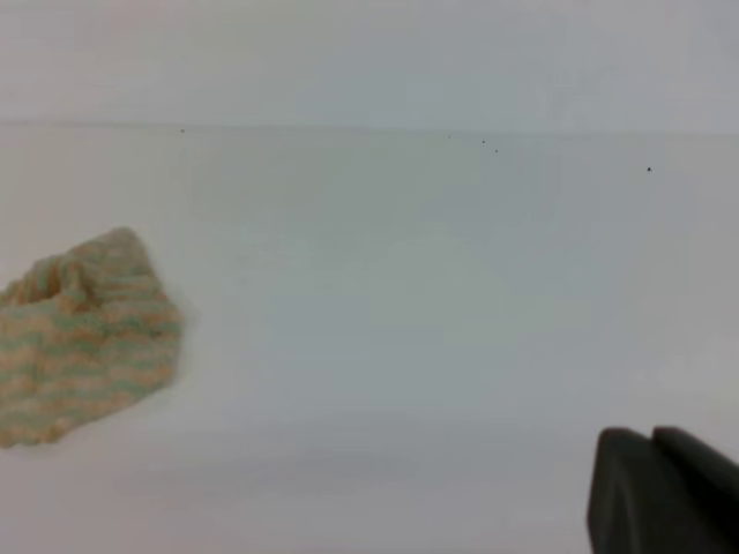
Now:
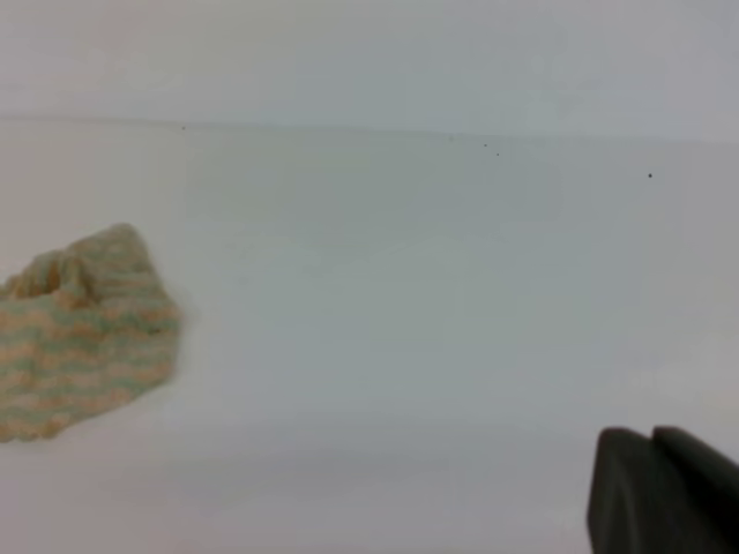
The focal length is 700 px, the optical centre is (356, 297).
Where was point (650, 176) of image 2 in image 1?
[649, 171]
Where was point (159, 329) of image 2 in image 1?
[161, 332]
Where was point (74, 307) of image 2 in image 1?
[75, 311]
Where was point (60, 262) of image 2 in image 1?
[60, 267]
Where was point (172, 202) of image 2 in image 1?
[172, 206]
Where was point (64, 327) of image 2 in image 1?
[65, 331]
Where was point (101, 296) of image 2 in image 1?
[101, 299]
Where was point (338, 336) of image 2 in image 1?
[340, 336]
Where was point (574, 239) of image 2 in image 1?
[574, 236]
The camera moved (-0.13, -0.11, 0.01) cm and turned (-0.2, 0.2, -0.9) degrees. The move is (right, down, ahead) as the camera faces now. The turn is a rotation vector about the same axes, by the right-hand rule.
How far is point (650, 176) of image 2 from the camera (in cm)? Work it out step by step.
In image 1: (649, 171)
Lens distortion: small
With the camera's turn undone = (649, 171) rotated by (0.2, -0.2, 0.9) degrees = (648, 173)
Parallax in y = 173 - 176 = -3 px, too small to triangulate
Estimated depth ~ 57.7 cm
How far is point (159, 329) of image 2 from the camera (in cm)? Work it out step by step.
In image 1: (161, 332)
Lens distortion: small
With the camera's turn undone = (161, 332) rotated by (0.2, -0.2, 0.9) degrees = (158, 326)
Parallax in y = 326 - 329 = -3 px, too small to triangulate
Estimated depth ~ 37.5 cm
